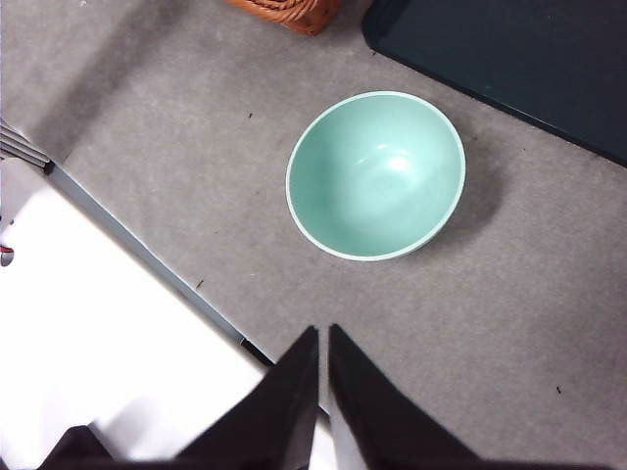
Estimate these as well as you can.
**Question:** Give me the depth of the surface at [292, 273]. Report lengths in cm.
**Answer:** Approx. 34.9cm.

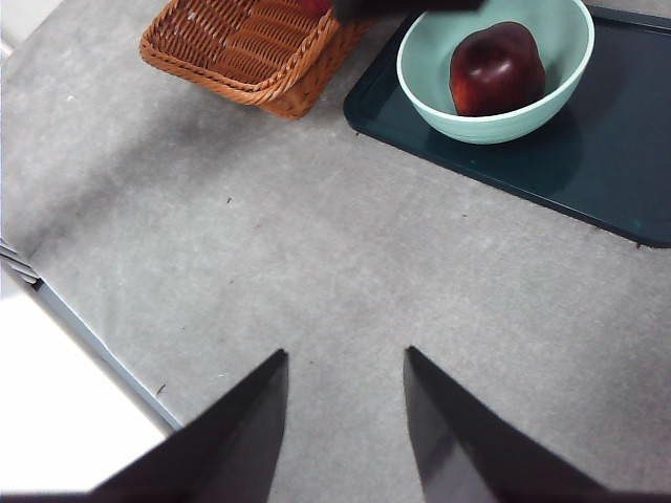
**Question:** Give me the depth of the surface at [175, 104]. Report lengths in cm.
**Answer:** Approx. 48.3cm.

